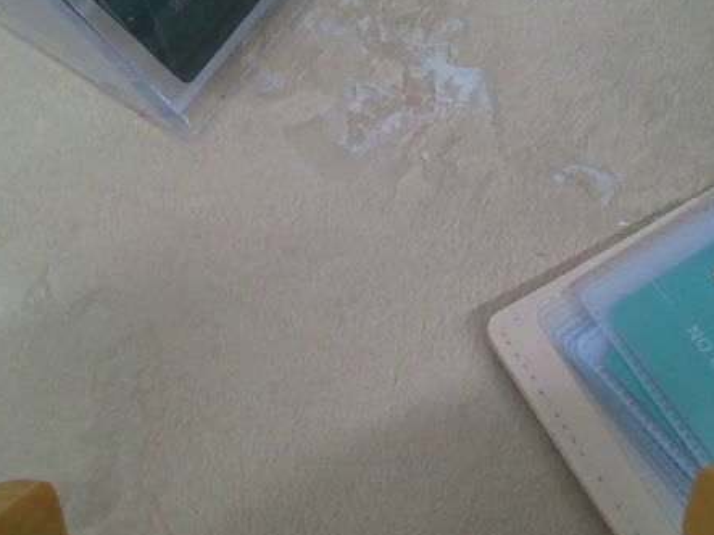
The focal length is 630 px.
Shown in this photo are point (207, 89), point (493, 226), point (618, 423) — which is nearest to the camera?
point (618, 423)

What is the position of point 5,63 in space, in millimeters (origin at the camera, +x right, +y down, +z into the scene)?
(-109, -63, 195)

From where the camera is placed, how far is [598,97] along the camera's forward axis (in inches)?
6.23

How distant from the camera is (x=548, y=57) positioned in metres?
0.164

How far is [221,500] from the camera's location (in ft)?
0.471

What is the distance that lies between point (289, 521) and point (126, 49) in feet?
0.396

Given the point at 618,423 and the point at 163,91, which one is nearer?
the point at 618,423

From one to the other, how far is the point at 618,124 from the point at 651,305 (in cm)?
4.9

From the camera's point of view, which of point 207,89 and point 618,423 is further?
point 207,89

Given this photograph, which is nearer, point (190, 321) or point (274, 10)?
point (190, 321)

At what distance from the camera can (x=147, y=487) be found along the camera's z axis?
14.7cm

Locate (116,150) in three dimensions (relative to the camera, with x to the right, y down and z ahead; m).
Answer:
(-0.068, -0.033, 0.178)

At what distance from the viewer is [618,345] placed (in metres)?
0.132

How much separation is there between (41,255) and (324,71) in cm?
9.3

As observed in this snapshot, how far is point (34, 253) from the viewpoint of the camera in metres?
0.172

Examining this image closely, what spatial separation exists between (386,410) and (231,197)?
2.72 inches

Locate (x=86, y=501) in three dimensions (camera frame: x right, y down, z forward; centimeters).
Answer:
(-6.4, 5.6, 14.9)

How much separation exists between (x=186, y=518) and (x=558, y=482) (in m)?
0.084

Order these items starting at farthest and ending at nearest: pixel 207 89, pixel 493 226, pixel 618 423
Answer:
pixel 207 89 → pixel 493 226 → pixel 618 423

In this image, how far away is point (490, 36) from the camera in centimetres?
16.9

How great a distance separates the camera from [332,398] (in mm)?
146

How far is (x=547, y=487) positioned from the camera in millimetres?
133

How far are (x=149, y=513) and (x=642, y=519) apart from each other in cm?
10.8
